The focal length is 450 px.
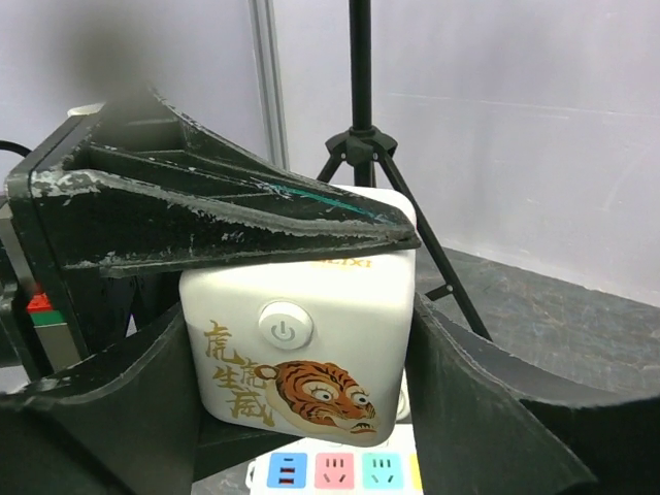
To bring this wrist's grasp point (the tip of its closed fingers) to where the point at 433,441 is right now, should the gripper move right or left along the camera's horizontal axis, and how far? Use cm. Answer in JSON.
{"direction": "right", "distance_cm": 3.0}

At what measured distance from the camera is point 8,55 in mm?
481

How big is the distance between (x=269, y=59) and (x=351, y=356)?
78.7 centimetres

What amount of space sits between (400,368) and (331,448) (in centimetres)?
33.7

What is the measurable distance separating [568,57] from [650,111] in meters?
0.113

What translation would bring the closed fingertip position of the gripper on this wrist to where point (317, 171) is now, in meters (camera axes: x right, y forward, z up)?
(-0.018, 0.717, 0.165)

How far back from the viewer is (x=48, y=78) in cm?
52.1

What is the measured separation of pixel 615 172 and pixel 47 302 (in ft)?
2.155

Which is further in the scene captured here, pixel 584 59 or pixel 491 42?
pixel 491 42

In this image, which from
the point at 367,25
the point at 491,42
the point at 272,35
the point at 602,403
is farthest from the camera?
the point at 272,35

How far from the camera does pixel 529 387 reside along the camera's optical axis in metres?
0.073

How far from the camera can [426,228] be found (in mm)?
436

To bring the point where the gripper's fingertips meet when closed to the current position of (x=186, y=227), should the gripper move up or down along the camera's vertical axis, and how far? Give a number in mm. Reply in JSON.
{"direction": "up", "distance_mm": 22}

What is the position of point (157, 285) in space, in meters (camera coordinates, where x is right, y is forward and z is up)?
(-0.069, 0.174, -0.015)

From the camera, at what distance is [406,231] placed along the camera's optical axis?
0.105 meters

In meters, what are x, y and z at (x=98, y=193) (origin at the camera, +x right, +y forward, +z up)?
(-0.046, 0.086, 0.011)

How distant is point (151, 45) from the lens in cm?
61.5

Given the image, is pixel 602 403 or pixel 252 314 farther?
pixel 252 314

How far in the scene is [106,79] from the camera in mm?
579

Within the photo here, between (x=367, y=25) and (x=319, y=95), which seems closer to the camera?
(x=367, y=25)

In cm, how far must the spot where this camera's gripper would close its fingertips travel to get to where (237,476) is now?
34.5

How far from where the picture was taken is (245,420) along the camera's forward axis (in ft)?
0.396

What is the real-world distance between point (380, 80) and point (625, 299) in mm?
471

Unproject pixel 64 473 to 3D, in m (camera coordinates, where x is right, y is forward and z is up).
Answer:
(-0.034, 0.055, -0.029)

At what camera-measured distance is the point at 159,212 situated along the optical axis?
0.297ft

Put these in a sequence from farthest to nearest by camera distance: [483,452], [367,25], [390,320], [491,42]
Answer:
[491,42]
[367,25]
[390,320]
[483,452]

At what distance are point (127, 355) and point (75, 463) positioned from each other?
0.115ft
